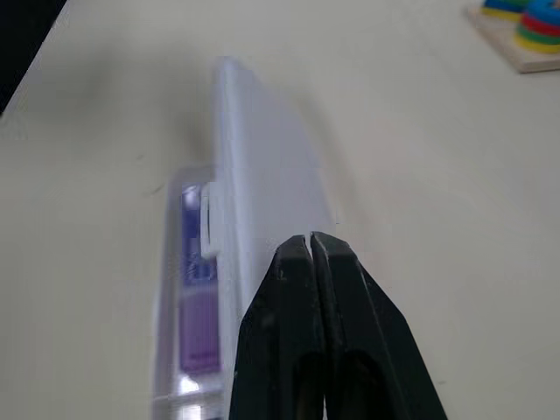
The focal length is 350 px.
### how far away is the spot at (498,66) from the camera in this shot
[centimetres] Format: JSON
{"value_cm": 34.4}

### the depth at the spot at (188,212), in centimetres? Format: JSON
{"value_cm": 21.5}

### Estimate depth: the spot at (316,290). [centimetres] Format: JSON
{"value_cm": 7.0}

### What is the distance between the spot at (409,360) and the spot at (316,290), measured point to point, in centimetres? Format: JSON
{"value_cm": 2.1}

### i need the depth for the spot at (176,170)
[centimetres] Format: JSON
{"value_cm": 25.2}

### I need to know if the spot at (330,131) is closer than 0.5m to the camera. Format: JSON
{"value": true}

